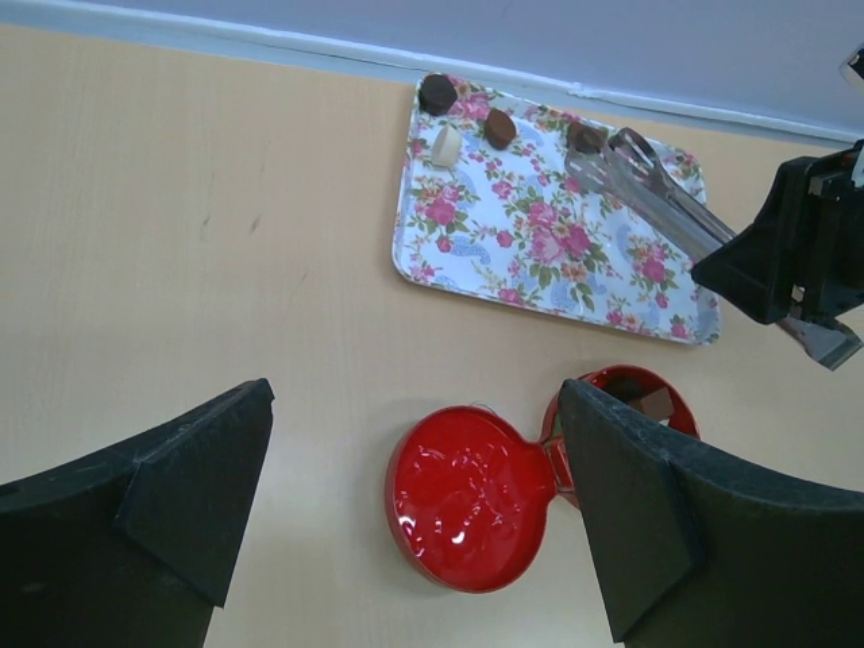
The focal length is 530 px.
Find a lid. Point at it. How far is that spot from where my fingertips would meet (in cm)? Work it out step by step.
Where the fingertips would meet: pixel (414, 389), depth: about 14.9 cm
Lid: pixel (469, 493), depth: about 33.3 cm
Forward = object depth - fingertip depth = 33.3 - 14.9 = 18.4 cm
Right of the fingertips: about 2.7 cm
Down from the fingertips: about 8.6 cm
Distance = sqrt(forward^2 + right^2 + down^2) = sqrt(18.4^2 + 2.7^2 + 8.6^2) = 20.5 cm
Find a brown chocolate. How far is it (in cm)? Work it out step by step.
Pixel: (500, 131)
Edges: (487, 118), (511, 142)
Size in the image = sqrt((511 - 487)^2 + (142 - 118)^2) = 34 px
True size: about 2.9 cm
Depth = focal length * true size / size in the image = 530 * 2.9 / 34 = 45.2 cm
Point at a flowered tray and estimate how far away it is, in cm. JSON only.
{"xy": [500, 228], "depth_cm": 44.1}
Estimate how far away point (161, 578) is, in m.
0.089
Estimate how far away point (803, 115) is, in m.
0.610
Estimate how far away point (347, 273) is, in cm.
39.0
